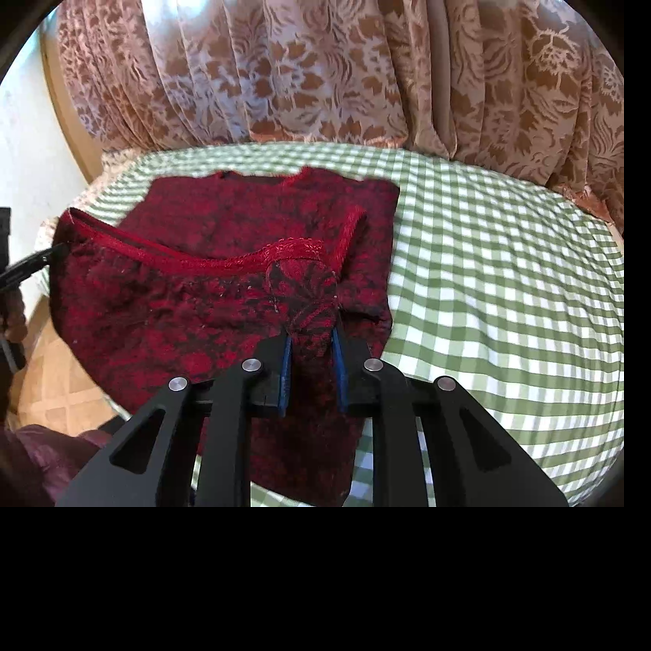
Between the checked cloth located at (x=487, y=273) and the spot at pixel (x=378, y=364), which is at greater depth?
checked cloth located at (x=487, y=273)

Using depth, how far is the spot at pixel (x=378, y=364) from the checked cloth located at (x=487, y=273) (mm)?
235

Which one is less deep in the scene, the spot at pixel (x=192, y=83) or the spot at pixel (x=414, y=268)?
spot at pixel (x=414, y=268)

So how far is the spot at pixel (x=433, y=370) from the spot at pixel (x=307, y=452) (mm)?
120

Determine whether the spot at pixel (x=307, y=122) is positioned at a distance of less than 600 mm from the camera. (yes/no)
Yes.

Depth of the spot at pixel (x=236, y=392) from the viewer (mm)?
61

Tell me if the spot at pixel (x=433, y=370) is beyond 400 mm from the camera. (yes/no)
No.

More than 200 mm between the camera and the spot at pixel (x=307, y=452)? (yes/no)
No.

